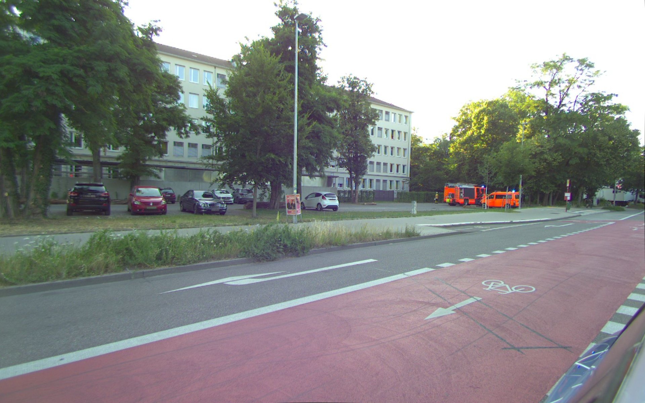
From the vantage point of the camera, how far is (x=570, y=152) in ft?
148

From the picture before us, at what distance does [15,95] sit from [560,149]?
54.6 m

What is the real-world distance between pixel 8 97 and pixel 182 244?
26.2ft

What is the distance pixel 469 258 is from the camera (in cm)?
833

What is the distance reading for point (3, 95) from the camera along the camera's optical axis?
34.6ft

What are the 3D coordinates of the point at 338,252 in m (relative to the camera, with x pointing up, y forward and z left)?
(-1.43, 8.99, -0.55)

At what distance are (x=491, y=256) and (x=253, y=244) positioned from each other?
602 centimetres

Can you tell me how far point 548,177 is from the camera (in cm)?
4732

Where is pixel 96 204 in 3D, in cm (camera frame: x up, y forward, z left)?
(-32, 1662, 1107)

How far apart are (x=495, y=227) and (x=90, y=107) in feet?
61.1

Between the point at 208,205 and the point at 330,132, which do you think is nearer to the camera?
the point at 208,205

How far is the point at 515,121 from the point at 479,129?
5725 mm

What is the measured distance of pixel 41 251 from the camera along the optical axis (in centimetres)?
608

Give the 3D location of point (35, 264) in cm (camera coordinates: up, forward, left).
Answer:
(-114, 592, 502)

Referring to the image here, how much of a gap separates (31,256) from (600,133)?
58.9m

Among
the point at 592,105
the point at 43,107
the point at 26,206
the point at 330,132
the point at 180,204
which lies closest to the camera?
the point at 43,107

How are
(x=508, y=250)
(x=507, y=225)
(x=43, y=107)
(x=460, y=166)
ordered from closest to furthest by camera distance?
(x=508, y=250), (x=43, y=107), (x=507, y=225), (x=460, y=166)

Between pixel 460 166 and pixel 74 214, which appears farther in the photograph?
pixel 460 166

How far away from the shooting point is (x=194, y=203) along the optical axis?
64.8ft

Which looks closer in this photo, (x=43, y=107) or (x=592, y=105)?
(x=43, y=107)

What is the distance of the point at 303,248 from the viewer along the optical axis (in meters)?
8.83

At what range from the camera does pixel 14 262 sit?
588 cm

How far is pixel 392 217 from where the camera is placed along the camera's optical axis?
18.6 m
